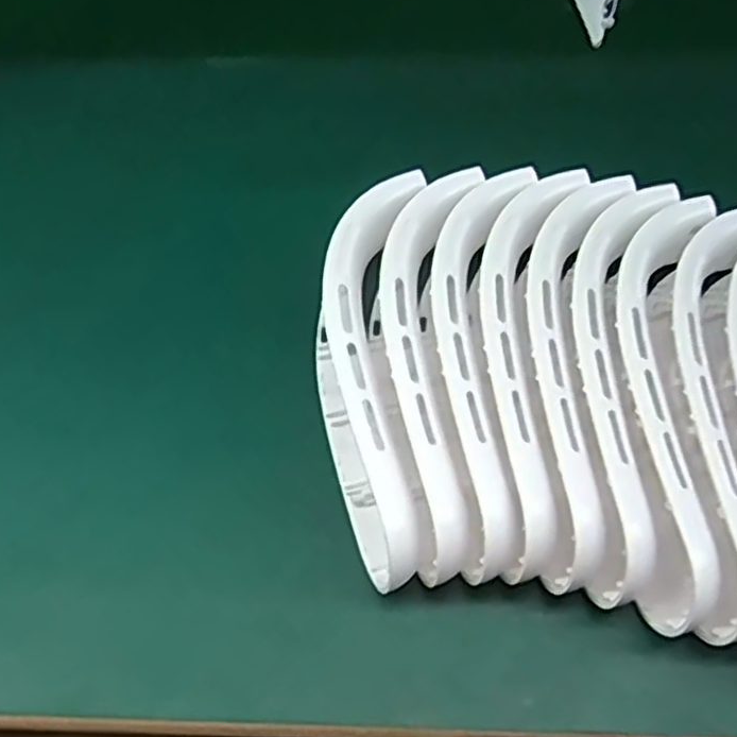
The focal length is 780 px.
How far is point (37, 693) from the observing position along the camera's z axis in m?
0.31

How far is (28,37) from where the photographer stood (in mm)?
647

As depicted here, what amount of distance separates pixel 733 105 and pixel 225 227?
561mm

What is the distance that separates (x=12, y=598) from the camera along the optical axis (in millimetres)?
329

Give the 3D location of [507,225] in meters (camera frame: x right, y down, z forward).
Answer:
(0.067, -0.069, 0.377)

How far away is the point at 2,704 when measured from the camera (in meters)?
0.30

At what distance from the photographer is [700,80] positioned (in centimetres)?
75.0

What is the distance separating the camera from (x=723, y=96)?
0.74m

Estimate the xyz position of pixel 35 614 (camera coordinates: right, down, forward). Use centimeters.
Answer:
(-14.0, 10.4, 32.6)

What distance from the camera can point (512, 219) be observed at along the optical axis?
0.38 meters

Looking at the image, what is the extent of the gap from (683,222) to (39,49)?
55.0cm

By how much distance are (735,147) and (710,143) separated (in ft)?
0.12

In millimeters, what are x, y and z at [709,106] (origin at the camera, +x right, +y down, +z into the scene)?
(343, -263, 782)

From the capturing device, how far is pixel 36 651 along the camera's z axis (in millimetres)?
317

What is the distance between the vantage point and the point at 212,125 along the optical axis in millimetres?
448
